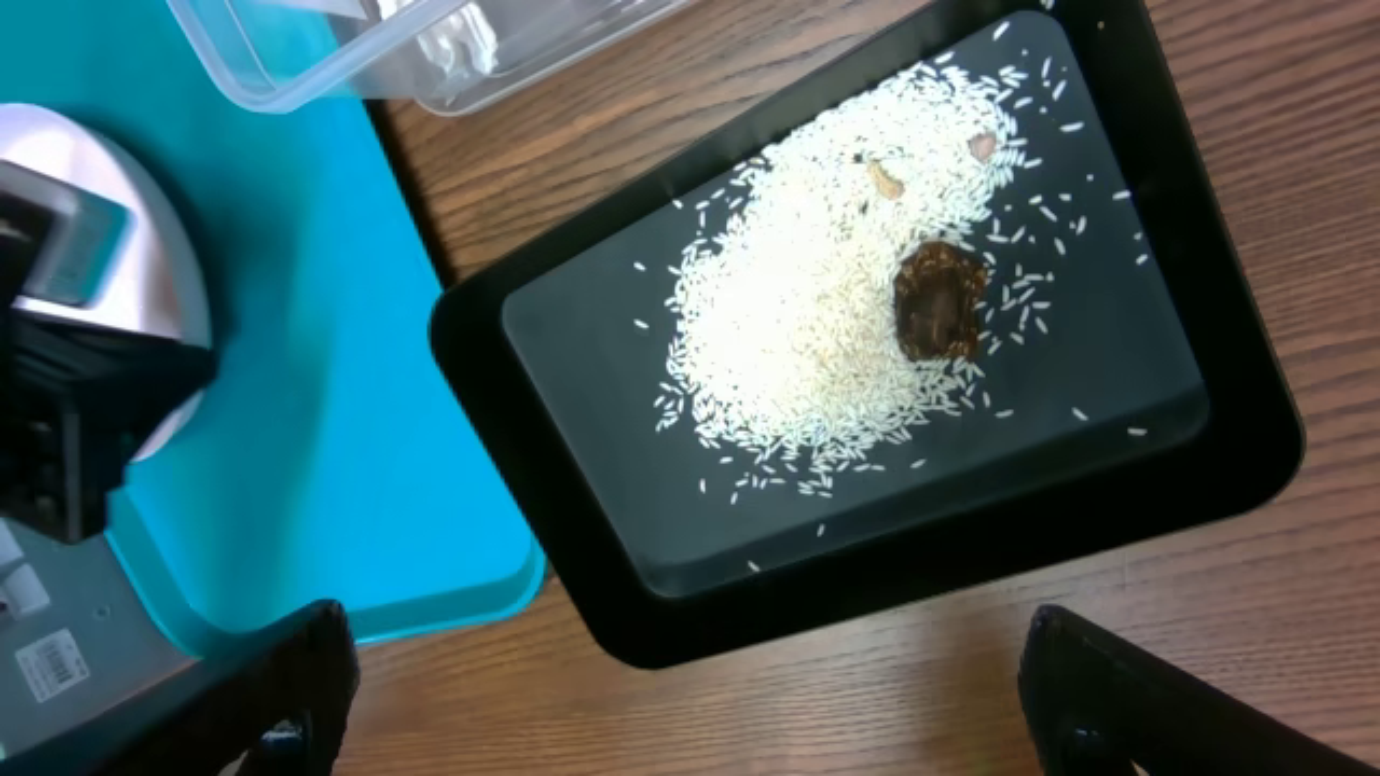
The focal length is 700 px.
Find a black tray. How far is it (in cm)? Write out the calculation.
Location: (1042, 488)
Opposite edges: (506, 474), (1215, 210)
Apparent size = √((1215 − 506)² + (474 − 210)²) = 757 px
True size ≈ 26.8 cm
Distance from the camera = focal length × true size / apparent size = 700 × 26.8 / 757 = 24.8 cm
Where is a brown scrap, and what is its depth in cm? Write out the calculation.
Location: (941, 279)
Opposite edges: (941, 242), (941, 356)
Apparent size = 356 − 242 = 114 px
True size ≈ 4.1 cm
Distance from the camera = focal length × true size / apparent size = 700 × 4.1 / 114 = 25.2 cm
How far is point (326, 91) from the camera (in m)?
0.211
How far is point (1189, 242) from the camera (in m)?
0.225
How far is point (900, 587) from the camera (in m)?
0.276
